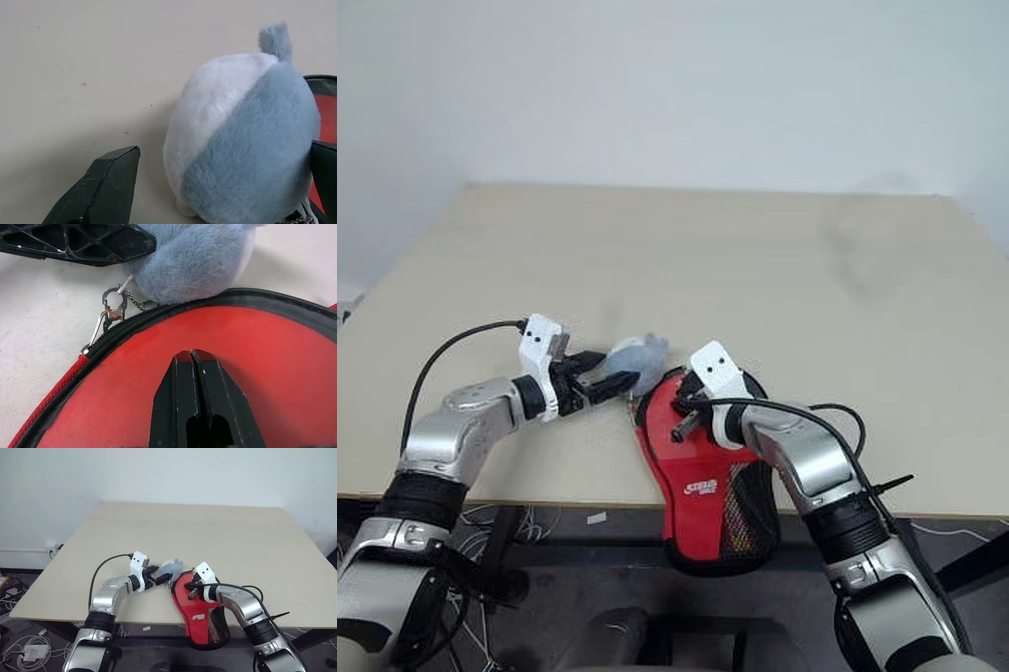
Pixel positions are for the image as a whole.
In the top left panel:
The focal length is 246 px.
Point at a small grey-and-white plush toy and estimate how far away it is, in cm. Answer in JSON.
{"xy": [241, 153], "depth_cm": 8.1}
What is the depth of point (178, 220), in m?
0.117
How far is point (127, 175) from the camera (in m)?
0.088
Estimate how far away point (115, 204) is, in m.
0.075
